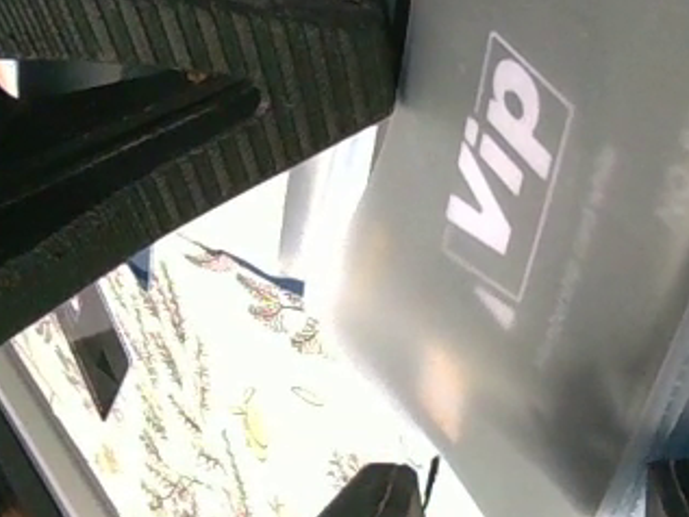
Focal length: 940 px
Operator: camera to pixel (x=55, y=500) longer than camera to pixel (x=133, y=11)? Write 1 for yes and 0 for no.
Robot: 1
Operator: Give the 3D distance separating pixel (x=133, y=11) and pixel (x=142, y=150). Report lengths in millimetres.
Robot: 23
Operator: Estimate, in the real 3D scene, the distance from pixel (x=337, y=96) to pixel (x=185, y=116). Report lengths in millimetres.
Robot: 20
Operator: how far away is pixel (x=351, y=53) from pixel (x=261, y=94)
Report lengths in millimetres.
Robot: 11
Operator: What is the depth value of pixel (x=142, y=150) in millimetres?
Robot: 118
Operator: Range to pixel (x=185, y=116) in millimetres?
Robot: 118
